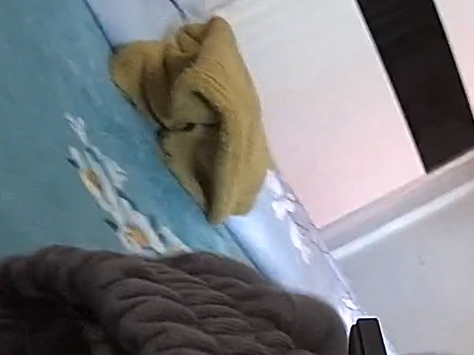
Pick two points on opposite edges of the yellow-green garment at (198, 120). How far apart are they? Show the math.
True span ≈ 23.3 cm
Opposite edges: (166, 38), (235, 214)
Apparent span = sqrt((235 - 166)^2 + (214 - 38)^2) = 189 px
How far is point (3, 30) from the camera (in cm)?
32.7
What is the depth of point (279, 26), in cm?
187.3
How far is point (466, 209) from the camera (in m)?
3.559
